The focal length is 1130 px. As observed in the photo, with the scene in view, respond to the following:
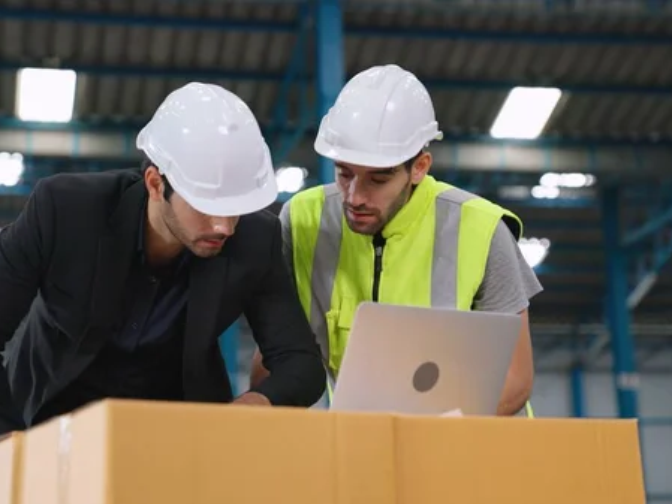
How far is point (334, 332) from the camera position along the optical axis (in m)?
3.11

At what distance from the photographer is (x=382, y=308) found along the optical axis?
215 centimetres

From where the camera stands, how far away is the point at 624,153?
15150 mm

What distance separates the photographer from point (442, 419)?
186 centimetres

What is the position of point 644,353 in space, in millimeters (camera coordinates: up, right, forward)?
(-2145, 6499, 23827)

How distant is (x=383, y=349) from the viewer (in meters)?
2.21

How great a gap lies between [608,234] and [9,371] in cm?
1447

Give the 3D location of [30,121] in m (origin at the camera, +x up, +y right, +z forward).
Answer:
(1.59, -3.72, 13.86)

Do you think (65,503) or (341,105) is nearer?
(65,503)

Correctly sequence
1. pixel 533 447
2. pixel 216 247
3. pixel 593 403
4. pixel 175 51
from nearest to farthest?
pixel 533 447 → pixel 216 247 → pixel 175 51 → pixel 593 403

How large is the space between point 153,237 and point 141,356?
299 millimetres

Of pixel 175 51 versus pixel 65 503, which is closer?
pixel 65 503

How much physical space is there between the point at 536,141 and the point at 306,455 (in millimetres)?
13498

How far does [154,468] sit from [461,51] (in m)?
12.3

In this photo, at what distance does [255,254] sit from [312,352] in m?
0.28

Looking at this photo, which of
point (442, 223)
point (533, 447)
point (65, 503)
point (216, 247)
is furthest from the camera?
point (442, 223)

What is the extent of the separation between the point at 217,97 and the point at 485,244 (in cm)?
95

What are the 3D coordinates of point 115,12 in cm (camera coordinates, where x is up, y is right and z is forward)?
(261, -240, 1240)

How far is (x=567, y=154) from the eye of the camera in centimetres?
1491

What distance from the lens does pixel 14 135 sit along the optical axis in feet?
45.2

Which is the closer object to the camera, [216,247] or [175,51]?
[216,247]

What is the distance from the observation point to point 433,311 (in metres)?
2.23

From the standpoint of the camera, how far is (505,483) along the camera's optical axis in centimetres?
189
